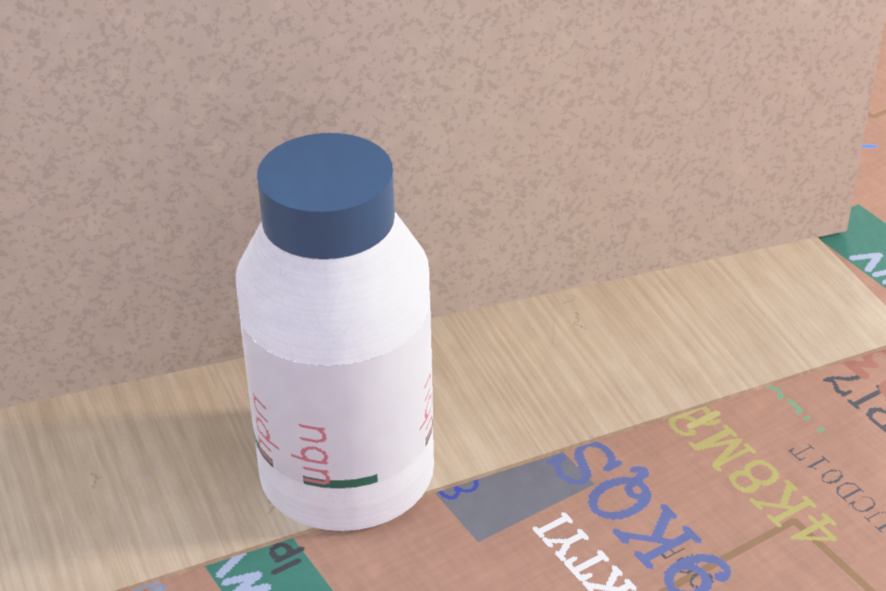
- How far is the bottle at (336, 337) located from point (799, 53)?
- 0.164 metres
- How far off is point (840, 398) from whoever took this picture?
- 0.439 metres
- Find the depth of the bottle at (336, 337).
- 0.363 metres
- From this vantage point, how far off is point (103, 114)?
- 0.392 metres
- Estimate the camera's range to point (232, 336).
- 0.447 metres
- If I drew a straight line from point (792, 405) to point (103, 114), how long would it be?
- 0.194 metres
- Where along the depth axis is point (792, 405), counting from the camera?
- 0.437 metres
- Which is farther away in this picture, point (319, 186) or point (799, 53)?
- point (799, 53)
